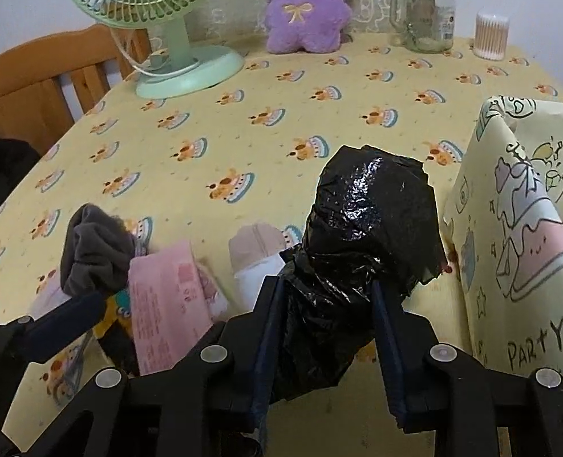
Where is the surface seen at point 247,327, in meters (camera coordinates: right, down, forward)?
(-0.010, 0.028, 0.096)

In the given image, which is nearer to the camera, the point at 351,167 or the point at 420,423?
the point at 420,423

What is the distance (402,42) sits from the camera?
48.4 cm

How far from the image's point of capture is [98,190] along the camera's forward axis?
307mm

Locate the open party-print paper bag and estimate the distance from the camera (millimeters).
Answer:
[517, 263], 98 millimeters

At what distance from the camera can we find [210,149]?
325mm

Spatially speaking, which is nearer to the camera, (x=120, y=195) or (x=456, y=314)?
(x=456, y=314)

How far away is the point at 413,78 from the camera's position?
0.39 metres

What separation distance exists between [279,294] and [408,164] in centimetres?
6.3

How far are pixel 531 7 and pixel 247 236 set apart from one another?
66.3 centimetres

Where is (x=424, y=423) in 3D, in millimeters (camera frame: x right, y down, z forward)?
(30, 44, 64)

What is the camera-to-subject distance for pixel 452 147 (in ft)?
0.91

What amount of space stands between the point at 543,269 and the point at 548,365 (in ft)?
0.09

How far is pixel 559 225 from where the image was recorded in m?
0.08

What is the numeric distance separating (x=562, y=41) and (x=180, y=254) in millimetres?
758

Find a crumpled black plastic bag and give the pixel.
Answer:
[370,217]

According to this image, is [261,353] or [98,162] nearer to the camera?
[261,353]

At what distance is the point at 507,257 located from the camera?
10.6cm

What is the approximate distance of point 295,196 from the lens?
260mm
